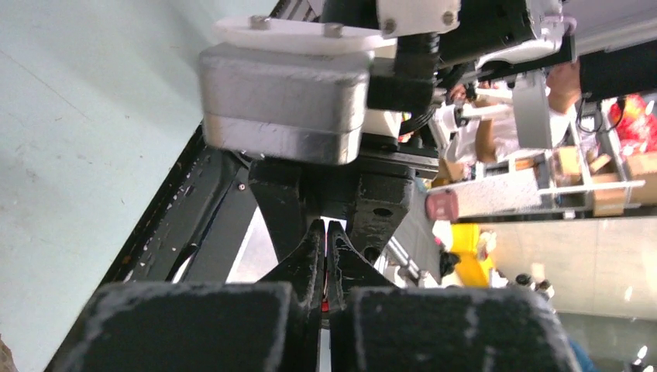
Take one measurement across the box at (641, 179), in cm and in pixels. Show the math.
Actual span ≈ 49.5 cm
Opposite edges: (641, 154), (641, 203)
Span in the image = 203 - 154 = 49 px
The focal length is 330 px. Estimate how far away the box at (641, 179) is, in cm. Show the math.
Depth = focal length · actual span / span in the image = 330 · 49.5 / 49 = 333.4 cm
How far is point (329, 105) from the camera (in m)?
0.077
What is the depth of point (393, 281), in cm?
86.9
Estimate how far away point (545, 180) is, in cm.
365.0
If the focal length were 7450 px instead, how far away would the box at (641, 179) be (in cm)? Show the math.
Depth = focal length · actual span / span in the image = 7450 · 49.5 / 49 = 7526.0 cm
